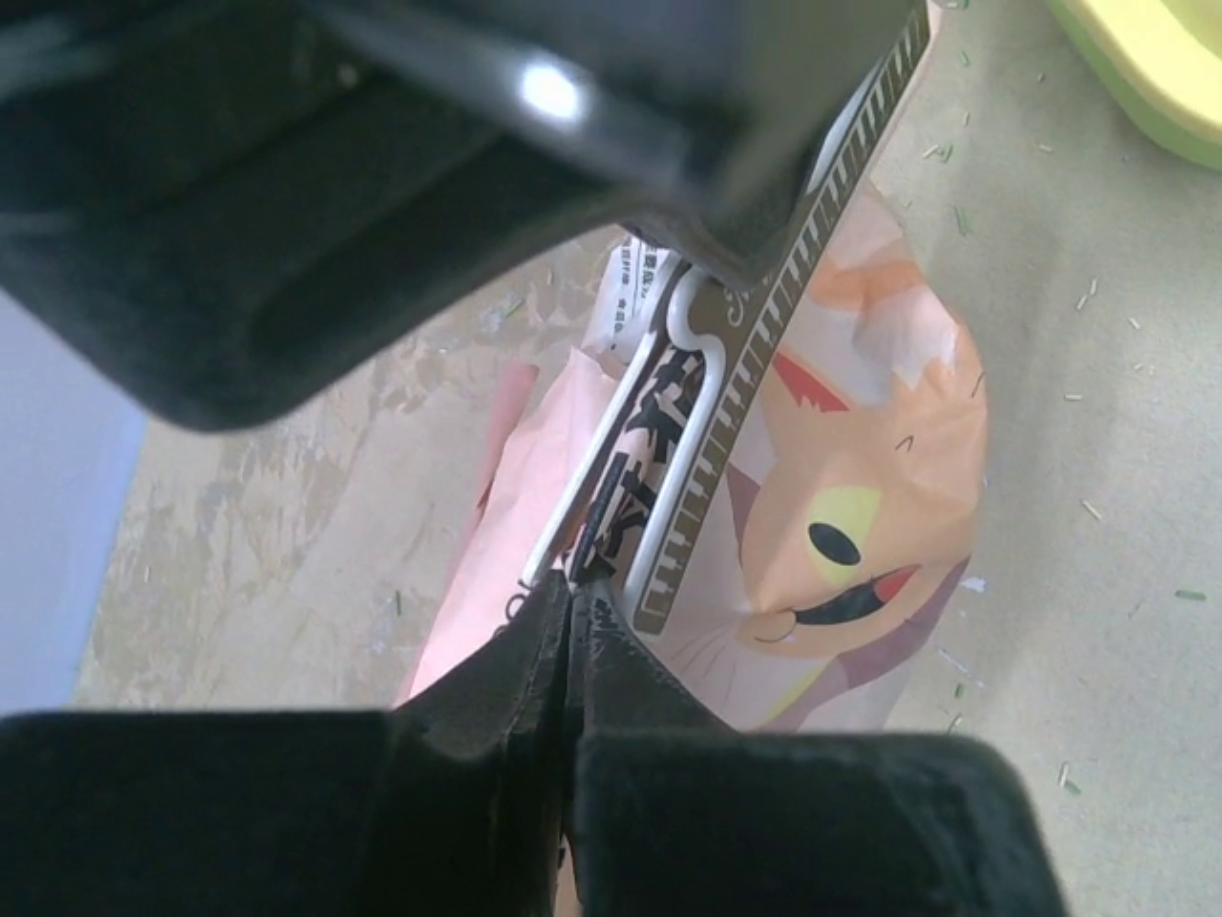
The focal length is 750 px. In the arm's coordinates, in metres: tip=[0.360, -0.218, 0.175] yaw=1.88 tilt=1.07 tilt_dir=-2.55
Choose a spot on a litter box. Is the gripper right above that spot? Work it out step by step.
Litter box: pixel (1152, 48)
Where the gripper would land: (778, 591)
Error right in the image ≈ 0.119 m
Error up in the image ≈ 0.128 m
Image right, in the arm's axes = (cos(yaw), sin(yaw)) = (cos(1.88), sin(1.88)) = (-0.304, 0.953)
Image up, in the arm's axes = (-sin(yaw), cos(yaw)) = (-0.953, -0.304)
Move = error right × image right + error up × image up = 0.119 × (-0.304, 0.953) + 0.128 × (-0.953, -0.304) = (-0.158, 0.074) m
Target = tip + move = (0.360, -0.218) + (-0.158, 0.074) = (0.202, -0.144) m
Distance to move = √((-0.158)² + 0.074²) = 0.174 m
Lined up (within 0.02 m)? 0.174 ≥ 0.02, so no
